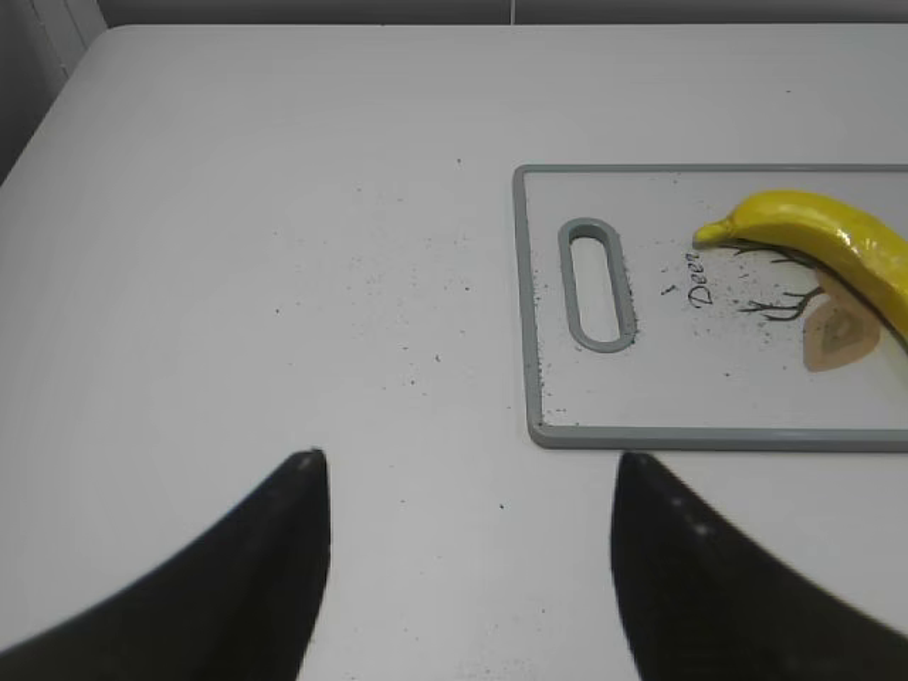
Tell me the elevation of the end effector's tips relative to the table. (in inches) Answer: 8.6
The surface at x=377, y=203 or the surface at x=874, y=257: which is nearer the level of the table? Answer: surface at x=377, y=203
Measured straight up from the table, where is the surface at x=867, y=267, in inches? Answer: 1.1
